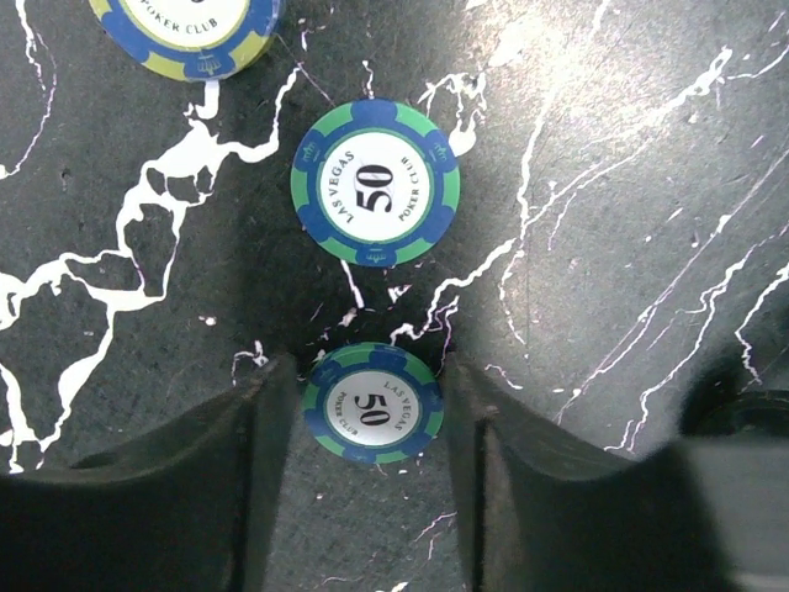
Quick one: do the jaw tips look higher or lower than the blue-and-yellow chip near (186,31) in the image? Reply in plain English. In the image, the jaw tips appear lower than the blue-and-yellow chip near (186,31).
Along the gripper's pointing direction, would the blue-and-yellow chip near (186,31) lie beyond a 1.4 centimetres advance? Yes
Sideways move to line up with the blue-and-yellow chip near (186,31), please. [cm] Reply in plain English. The left/right gap between the gripper fingers and the blue-and-yellow chip near (186,31) measures 3.5 centimetres left.
